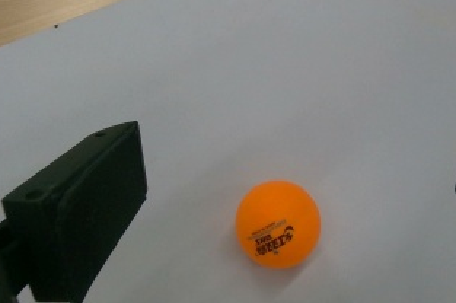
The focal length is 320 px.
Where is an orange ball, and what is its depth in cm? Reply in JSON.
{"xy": [278, 216], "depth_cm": 13.3}
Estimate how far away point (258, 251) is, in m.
0.13
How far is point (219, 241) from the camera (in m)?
0.16
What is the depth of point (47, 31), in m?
0.22
